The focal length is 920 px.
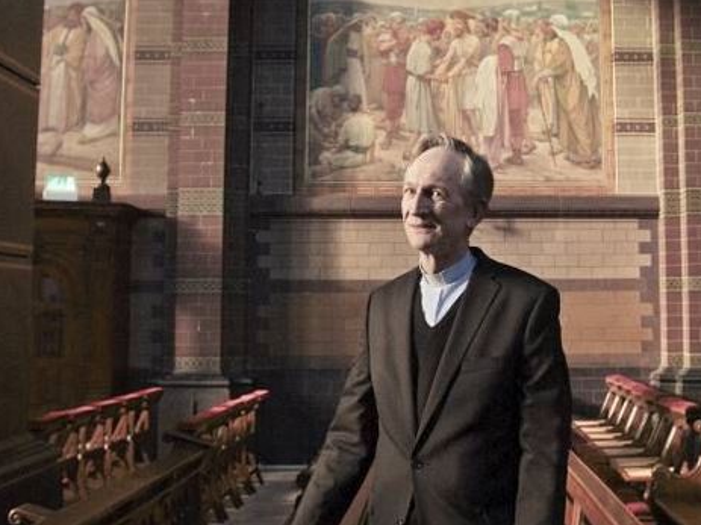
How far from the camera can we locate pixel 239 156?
10117 millimetres

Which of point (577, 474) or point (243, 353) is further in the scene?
point (243, 353)

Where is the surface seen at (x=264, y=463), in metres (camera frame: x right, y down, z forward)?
(-0.86, 2.09, 9.98)

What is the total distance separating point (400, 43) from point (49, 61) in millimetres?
3837

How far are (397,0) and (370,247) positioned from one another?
2811mm

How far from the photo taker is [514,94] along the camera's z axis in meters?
10.1

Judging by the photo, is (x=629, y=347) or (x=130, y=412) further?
(x=629, y=347)

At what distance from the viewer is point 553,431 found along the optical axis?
194 cm

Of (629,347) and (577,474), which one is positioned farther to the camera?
(629,347)

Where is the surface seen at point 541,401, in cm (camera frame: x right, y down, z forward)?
(41, 30, 196)

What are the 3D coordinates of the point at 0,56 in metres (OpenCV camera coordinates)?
(-1.56, -0.94, 4.37)

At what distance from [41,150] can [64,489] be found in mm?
4765

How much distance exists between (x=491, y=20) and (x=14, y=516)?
7.93m

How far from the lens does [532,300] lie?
2.01 meters

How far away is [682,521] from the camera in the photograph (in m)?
4.72

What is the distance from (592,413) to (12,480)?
6.81 m

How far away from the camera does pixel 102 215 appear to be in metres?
9.84

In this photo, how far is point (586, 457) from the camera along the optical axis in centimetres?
444

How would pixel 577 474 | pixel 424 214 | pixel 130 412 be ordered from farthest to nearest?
pixel 130 412 > pixel 577 474 > pixel 424 214

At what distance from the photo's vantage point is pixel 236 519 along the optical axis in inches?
302

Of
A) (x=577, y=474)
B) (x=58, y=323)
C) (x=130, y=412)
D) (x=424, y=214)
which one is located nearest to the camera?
(x=424, y=214)

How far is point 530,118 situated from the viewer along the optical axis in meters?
10.1

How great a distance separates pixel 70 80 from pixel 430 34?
3979mm
